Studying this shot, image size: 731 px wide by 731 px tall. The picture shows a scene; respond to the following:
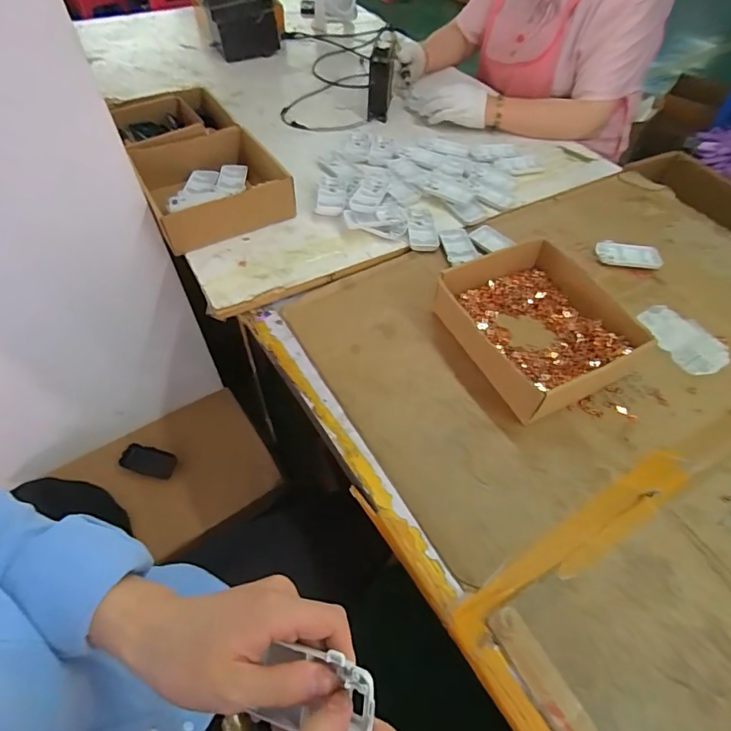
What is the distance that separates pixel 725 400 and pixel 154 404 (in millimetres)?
954

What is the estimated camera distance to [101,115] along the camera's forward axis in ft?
1.82

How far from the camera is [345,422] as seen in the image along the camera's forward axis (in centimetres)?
54.1

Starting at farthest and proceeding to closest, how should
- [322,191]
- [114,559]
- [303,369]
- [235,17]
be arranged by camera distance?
[235,17]
[322,191]
[303,369]
[114,559]

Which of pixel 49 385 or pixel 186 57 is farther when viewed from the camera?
pixel 186 57

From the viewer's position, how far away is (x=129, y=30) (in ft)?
3.69

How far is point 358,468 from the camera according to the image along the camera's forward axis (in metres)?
0.51

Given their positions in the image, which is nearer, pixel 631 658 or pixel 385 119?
pixel 631 658

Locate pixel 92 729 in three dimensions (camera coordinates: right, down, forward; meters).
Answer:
(-0.197, 0.262, 0.325)

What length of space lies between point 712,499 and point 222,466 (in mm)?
799

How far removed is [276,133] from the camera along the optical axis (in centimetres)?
89.9

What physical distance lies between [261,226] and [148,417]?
490 millimetres

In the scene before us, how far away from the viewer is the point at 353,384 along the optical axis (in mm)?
566

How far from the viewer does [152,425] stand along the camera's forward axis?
94.4 cm

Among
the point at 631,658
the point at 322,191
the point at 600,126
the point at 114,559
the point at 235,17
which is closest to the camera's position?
the point at 114,559

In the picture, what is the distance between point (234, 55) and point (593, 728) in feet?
4.33

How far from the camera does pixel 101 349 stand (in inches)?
31.39

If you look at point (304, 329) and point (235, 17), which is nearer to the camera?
point (304, 329)

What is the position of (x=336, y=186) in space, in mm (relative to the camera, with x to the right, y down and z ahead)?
(-49, -300, 757)

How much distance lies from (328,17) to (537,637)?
1428 millimetres

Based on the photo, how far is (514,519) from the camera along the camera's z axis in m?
0.47

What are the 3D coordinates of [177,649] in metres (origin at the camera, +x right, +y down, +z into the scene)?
(-0.111, 0.167, 0.265)

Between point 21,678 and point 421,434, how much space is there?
38.7 centimetres
